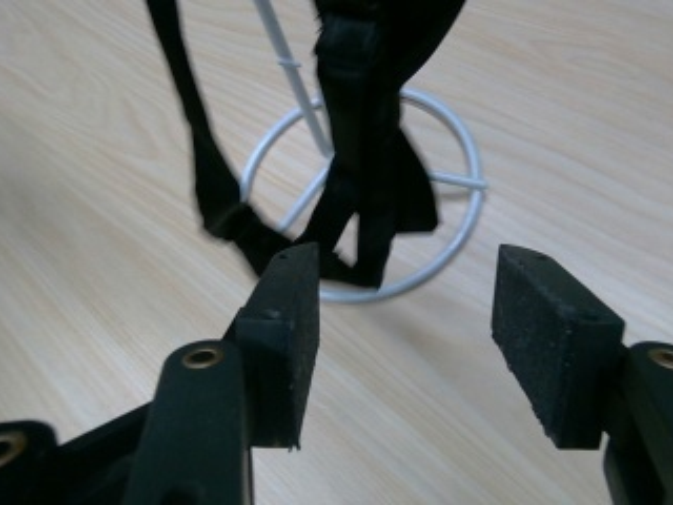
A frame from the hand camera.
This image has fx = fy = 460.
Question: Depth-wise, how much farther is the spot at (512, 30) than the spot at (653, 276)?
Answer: With the spot at (653, 276) set to zero depth, the spot at (512, 30) sits at 78 mm.

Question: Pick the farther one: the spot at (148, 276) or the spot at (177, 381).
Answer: Ranking the spot at (148, 276) and the spot at (177, 381) by depth, the farther comes out as the spot at (148, 276).

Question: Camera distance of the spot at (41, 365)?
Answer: The spot at (41, 365) has a depth from the camera of 261 mm.

